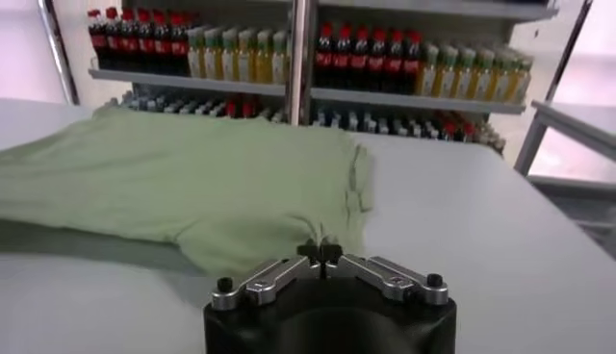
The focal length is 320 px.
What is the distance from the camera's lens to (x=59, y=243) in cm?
33.2

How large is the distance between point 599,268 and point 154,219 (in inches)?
19.70

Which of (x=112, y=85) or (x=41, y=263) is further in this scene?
(x=112, y=85)

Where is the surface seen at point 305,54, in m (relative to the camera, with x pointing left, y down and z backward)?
(0.025, -0.485, -1.222)

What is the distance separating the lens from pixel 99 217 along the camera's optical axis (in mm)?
355

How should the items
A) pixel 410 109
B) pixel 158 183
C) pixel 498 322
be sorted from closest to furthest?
pixel 498 322 < pixel 158 183 < pixel 410 109

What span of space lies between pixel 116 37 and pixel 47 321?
1412 millimetres

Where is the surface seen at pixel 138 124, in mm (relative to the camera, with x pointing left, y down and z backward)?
(344, -111, -628)

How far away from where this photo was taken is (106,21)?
4.289 ft

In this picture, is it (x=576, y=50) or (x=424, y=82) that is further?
(x=576, y=50)

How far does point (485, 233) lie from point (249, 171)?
337 mm

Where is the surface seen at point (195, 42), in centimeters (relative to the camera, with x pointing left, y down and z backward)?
(47.9, -56.8, -130.9)

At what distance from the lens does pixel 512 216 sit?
439 mm

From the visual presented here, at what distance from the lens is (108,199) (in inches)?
15.61

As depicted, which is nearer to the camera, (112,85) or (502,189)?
(502,189)

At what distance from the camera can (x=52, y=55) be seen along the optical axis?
1.98 metres

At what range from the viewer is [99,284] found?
289 mm

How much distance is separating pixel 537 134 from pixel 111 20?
5.660ft

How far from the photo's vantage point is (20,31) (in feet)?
6.39

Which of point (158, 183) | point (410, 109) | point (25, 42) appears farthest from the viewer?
point (25, 42)

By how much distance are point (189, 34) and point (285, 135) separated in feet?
3.13

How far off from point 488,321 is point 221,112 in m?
1.39

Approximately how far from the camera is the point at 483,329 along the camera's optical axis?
0.910 feet
